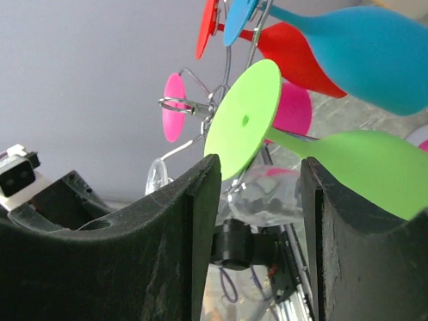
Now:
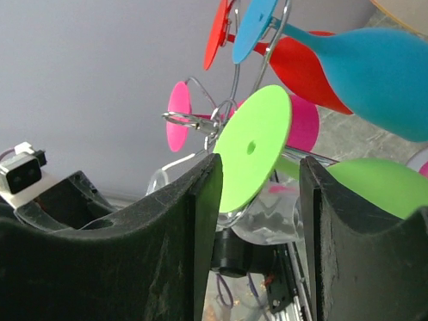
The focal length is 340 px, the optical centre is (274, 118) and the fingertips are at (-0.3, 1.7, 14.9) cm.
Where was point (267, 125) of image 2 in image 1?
[259, 98]
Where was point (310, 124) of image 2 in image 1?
[303, 110]
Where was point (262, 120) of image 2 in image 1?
[254, 94]
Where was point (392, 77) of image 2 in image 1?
[377, 51]
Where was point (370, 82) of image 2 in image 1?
[357, 57]
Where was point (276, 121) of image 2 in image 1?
[266, 93]
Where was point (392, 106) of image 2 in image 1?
[379, 79]
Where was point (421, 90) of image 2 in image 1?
[406, 63]
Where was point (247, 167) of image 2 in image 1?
[242, 138]
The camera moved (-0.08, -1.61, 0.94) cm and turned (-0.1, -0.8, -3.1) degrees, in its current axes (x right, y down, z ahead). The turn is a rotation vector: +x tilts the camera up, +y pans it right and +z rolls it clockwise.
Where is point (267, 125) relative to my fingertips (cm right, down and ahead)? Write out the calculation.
Match in image 1: (259, 98)
Lens distortion: small
Without the rotation = (259, 98) rotated by (0.1, 0.8, 3.1) degrees = (265, 97)
Disparity in y = 97 - 125 = -28 px
Pixels from centre = 97 - 118 = -21 px
Depth = (focal length * move down - pixels from centre * move ahead) / disparity = (340 * (-1.61) - (-21) * 0.94) / (-28) = (-547.4 - (-19.74)) / (-28) = -527.66 / (-28) = 18.8 cm
Right of the camera = (x - centre x) * depth / focal length = (267 - 274) * 18.8 / 340 = -0.4 cm
Down from the camera = (y - centre y) * depth / focal length = (125 - 118) * 18.8 / 340 = 0.4 cm
Offset = (right, down, depth) - fingertips = (-0.4, 0.4, 18.8) - (-0.3, 1.7, 14.9) = (-0.1, -1.3, 3.9) cm
Between the fingers? no
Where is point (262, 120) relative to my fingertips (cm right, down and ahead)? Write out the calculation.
Match in image 1: (254, 94)
Lens distortion: small
Without the rotation = (254, 94) rotated by (0.1, 0.8, 3.1) degrees = (260, 93)
Disparity in y = 93 - 120 = -27 px
Pixels from centre = 93 - 118 = -25 px
Depth = (focal length * move down - pixels from centre * move ahead) / disparity = (340 * (-1.61) - (-25) * 0.94) / (-27) = (-547.4 - (-23.5)) / (-27) = -523.9 / (-27) = 19.4 cm
Right of the camera = (x - centre x) * depth / focal length = (262 - 274) * 19.4 / 340 = -0.7 cm
Down from the camera = (y - centre y) * depth / focal length = (120 - 118) * 19.4 / 340 = 0.1 cm
Offset = (right, down, depth) - fingertips = (-0.7, 0.1, 19.4) - (-0.3, 1.7, 14.9) = (-0.4, -1.6, 4.5) cm
Between the fingers? no
